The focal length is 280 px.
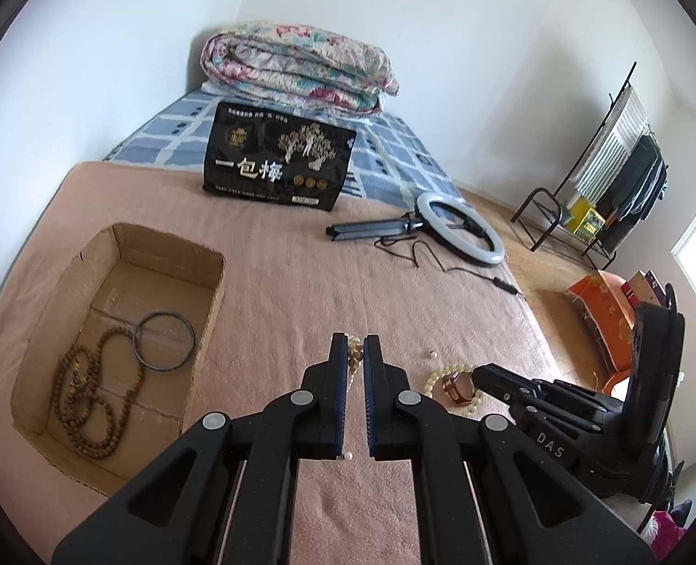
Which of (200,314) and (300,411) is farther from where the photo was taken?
(200,314)

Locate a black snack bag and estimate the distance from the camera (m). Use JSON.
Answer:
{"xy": [279, 165], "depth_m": 0.420}

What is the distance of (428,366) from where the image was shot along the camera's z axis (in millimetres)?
353

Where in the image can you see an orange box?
[609,312]

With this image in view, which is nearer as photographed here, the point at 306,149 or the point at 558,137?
the point at 306,149

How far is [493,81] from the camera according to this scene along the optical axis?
3.994 ft

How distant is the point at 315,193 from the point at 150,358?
0.355m

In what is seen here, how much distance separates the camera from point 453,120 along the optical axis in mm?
1436

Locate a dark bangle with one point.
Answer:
[163, 344]

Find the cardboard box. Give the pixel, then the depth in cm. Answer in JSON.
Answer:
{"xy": [169, 257], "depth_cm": 28.0}

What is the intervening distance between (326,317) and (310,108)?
896mm

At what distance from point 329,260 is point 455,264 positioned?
0.879ft

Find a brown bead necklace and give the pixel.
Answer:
(87, 403)

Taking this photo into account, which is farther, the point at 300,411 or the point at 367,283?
the point at 367,283

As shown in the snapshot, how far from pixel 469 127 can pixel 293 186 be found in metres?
1.576

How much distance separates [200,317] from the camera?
281 millimetres

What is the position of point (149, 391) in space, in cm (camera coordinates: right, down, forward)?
(-19.1, 10.7, 20.8)

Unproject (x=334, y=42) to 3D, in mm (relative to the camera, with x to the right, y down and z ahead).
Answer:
(-54, -828, 713)

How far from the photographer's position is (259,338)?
0.984 ft

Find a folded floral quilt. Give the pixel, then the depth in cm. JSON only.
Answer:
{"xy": [297, 69], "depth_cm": 78.2}

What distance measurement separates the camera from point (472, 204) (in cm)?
173.0

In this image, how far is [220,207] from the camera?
1.336 feet

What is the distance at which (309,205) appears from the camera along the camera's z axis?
0.476 m
